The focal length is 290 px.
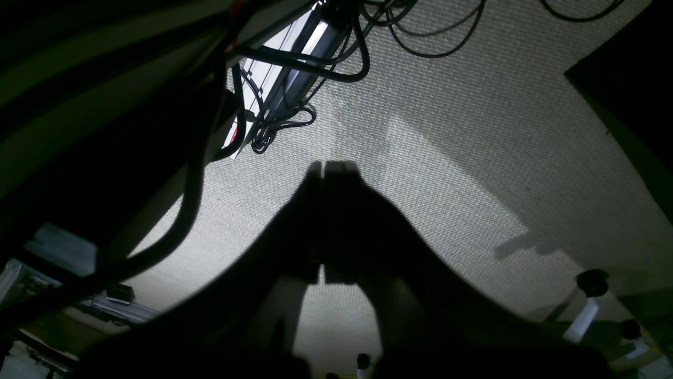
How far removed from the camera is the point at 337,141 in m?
0.665

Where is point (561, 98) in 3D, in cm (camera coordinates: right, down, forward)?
(42.5, -17.4, 54.2)

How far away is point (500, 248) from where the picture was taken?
0.818 metres

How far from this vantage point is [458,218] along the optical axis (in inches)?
30.26

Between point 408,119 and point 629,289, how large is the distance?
35.24 inches

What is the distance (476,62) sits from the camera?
0.523m

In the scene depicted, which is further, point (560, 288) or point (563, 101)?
point (560, 288)

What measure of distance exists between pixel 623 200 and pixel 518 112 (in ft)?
1.216

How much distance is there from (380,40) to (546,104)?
343mm

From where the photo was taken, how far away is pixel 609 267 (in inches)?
31.83

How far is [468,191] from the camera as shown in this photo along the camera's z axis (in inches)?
27.88

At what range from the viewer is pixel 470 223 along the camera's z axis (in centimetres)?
77.4

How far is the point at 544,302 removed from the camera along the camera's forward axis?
0.956m

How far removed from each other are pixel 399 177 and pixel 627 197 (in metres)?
0.526

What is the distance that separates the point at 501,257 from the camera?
84.4cm

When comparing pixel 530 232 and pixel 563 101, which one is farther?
pixel 530 232

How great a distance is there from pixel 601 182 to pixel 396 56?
55.2 cm

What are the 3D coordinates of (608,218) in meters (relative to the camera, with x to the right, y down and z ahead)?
(0.668, 0.070, 0.703)

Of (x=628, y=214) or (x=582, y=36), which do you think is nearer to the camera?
(x=582, y=36)

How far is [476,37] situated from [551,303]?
3.028 feet

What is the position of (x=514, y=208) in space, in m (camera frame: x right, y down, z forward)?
(0.445, 0.047, 0.723)
